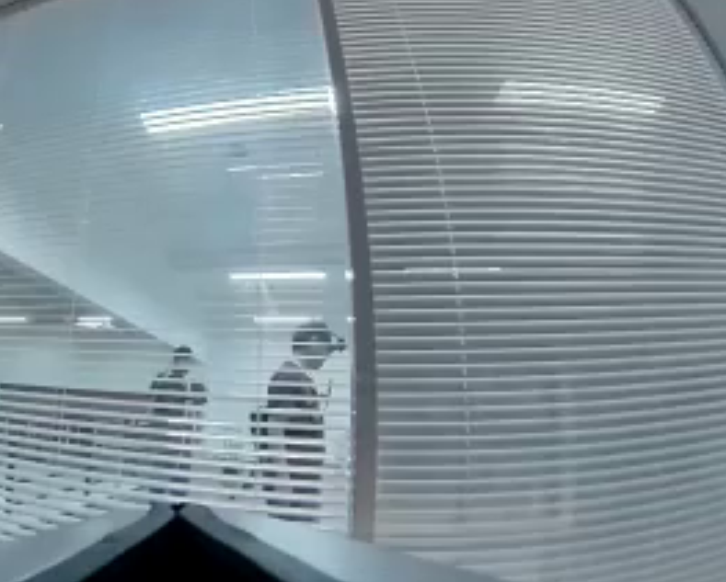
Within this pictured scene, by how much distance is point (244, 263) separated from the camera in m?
0.647

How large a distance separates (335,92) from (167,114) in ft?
1.056

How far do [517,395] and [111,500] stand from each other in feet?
2.056

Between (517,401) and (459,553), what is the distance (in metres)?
0.224

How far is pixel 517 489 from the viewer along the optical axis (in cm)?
60.0

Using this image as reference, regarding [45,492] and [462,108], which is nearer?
[45,492]

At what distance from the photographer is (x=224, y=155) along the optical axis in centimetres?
69.5

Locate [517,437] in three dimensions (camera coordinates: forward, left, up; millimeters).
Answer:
(620, -229, -201)

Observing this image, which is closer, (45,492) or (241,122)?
(45,492)

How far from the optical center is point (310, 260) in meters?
0.661

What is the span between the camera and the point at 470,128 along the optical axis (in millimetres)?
751

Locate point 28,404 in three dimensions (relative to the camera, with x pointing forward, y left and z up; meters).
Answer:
(0.528, 0.541, -0.202)

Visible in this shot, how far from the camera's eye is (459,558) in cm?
56.6

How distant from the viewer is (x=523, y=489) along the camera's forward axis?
0.601 meters

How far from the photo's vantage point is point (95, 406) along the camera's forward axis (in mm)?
551

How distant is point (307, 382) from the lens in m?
0.612

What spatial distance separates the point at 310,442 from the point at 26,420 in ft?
1.579

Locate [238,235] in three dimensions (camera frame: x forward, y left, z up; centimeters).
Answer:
(65.8, 19.5, 9.1)

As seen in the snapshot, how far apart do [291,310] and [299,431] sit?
181 millimetres

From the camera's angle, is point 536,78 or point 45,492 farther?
point 536,78

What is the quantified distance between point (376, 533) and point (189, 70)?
887mm
